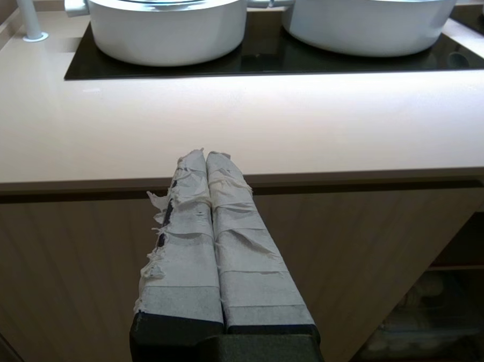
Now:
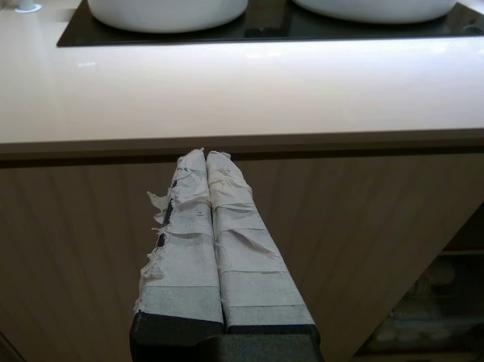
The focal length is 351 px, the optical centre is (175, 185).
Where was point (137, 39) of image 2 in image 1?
[140, 73]
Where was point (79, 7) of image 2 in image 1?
[84, 36]
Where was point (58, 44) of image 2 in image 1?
[66, 77]
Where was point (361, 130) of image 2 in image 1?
[346, 169]
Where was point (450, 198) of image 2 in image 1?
[430, 226]
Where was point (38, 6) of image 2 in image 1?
[45, 34]
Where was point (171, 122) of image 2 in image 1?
[172, 161]
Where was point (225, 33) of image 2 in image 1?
[223, 66]
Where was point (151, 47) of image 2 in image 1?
[153, 81]
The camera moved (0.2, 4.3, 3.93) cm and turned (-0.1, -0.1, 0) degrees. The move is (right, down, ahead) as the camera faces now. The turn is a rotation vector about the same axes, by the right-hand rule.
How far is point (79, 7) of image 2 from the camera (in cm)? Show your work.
In image 1: (84, 36)
Lens distortion: small
Without the rotation = (84, 36) rotated by (0.1, 0.1, 0) degrees = (85, 35)
Parallax in y = 35 - 7 = 28 px
Pixels from centre = 35 - 185 = -150 px
Depth = (focal length * move down - pixels from centre * move ahead) / parallax = (351 * 4.3 - (-150) * 3.93) / 28 = (1509.3 - (-589.5)) / 28 = 2098.8 / 28 = 75.0 cm
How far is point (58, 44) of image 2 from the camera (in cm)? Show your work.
In image 1: (66, 77)
Lens distortion: small
Without the rotation = (66, 77) rotated by (0.1, 0.1, 0) degrees = (67, 76)
Parallax in y = 76 - 44 = 32 px
Pixels from centre = 76 - 185 = -109 px
Depth = (focal length * move down - pixels from centre * move ahead) / parallax = (351 * 4.3 - (-109) * 3.93) / 32 = (1509.3 - (-428.37)) / 32 = 1937.67 / 32 = 60.6 cm
